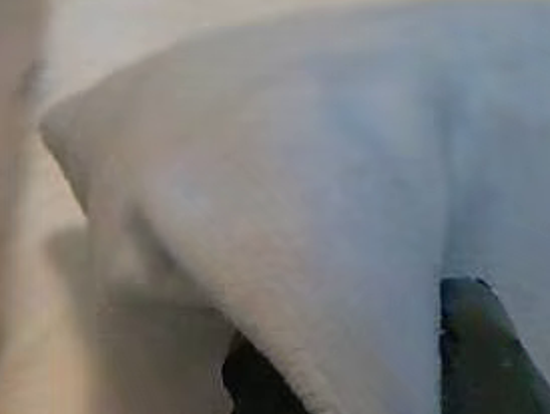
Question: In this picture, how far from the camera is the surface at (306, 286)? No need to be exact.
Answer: 3 inches

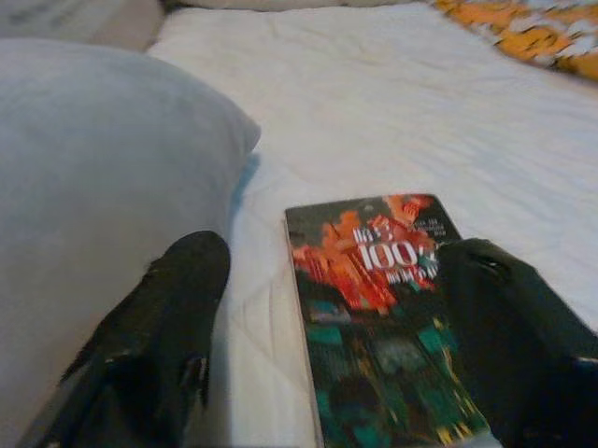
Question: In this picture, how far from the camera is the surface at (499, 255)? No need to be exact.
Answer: 3 inches

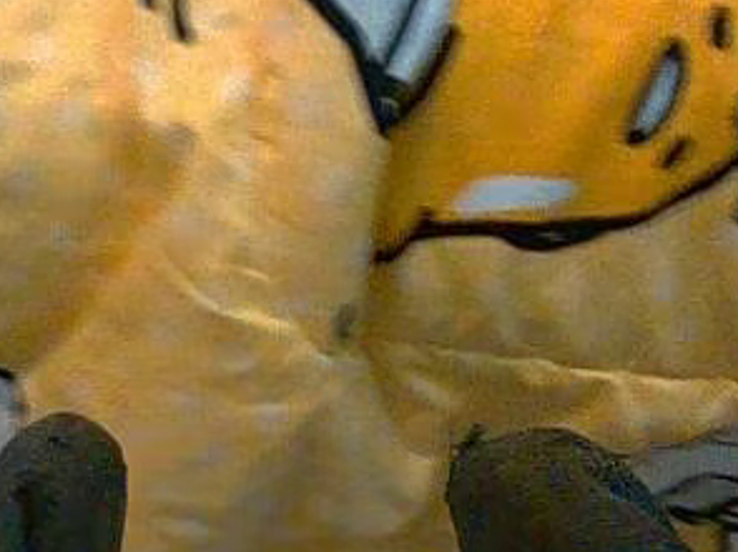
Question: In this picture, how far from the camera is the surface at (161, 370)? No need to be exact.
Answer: 13 inches

